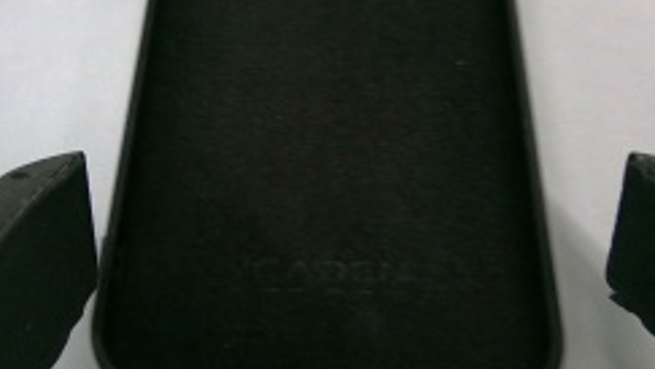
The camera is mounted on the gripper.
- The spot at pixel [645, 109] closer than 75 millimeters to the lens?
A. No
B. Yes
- A
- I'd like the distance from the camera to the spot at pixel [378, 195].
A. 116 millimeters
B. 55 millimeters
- A
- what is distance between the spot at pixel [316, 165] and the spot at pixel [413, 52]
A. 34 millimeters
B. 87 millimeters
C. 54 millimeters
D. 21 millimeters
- A
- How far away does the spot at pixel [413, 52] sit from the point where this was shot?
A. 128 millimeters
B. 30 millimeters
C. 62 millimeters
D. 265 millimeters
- A
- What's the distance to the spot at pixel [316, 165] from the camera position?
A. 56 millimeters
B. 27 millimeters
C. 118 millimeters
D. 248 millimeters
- C
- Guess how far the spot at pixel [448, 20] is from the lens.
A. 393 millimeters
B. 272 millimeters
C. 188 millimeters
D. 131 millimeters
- D
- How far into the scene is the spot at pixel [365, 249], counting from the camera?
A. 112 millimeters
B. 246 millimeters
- A
